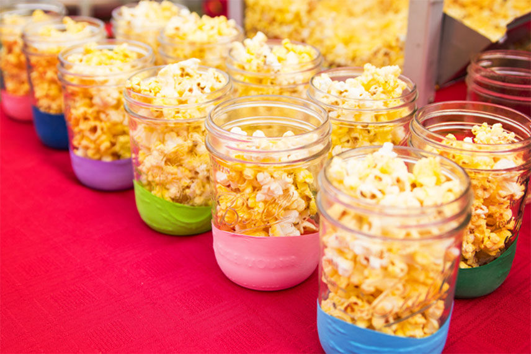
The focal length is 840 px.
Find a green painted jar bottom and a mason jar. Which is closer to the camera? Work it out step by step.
Green painted jar bottom: pixel (171, 214), depth ≈ 67.8 cm
Mason jar: pixel (265, 188), depth ≈ 57.8 cm
Comparison: 57.8 < 67.8
Answer: mason jar
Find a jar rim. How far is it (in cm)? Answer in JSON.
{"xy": [387, 208], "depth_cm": 49.2}
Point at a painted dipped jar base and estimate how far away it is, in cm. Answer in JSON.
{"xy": [265, 258], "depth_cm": 60.2}
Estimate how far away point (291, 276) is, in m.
0.615
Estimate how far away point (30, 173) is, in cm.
81.4
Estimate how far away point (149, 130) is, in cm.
66.4
